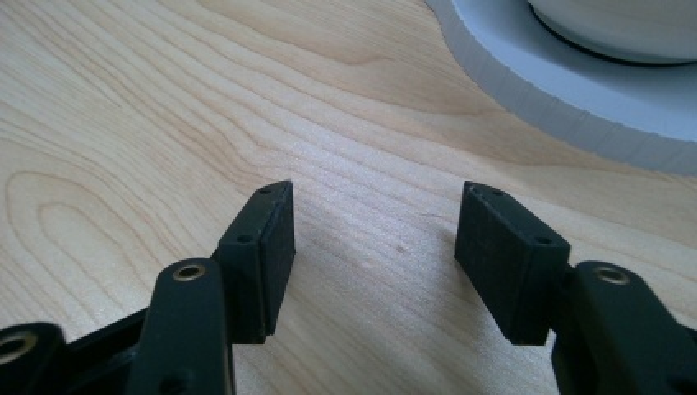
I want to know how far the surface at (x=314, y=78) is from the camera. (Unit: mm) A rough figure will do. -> about 148mm
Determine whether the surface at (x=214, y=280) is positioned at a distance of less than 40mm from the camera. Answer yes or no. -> no
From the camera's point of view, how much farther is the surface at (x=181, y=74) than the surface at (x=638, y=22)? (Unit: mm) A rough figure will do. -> about 56mm
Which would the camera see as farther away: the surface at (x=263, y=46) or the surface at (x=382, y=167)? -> the surface at (x=263, y=46)
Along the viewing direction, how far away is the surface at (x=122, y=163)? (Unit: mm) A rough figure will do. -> about 130mm
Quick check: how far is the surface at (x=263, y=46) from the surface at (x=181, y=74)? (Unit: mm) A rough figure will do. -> about 37mm
